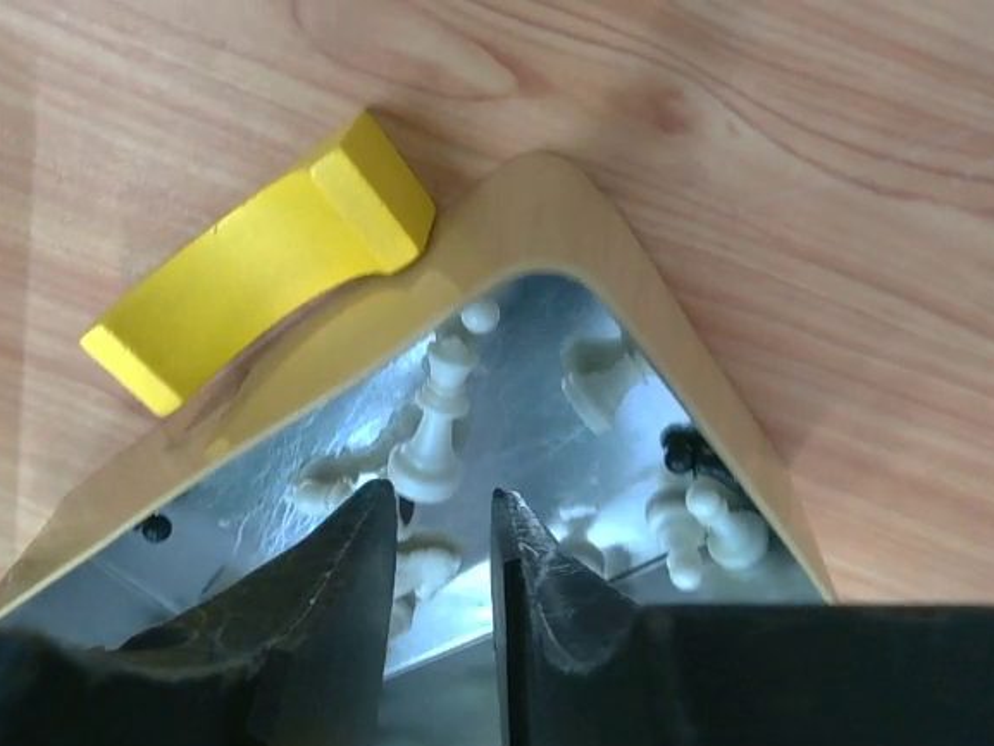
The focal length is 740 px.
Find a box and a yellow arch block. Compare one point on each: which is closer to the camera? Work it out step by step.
Box: at (557, 207), depth ≈ 13.1 cm
Yellow arch block: at (266, 278), depth ≈ 16.1 cm
Compare the depths: 13.1 < 16.1
Closer to the camera: box
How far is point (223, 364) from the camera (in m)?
0.18
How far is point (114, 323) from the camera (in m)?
0.15
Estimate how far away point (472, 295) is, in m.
0.12
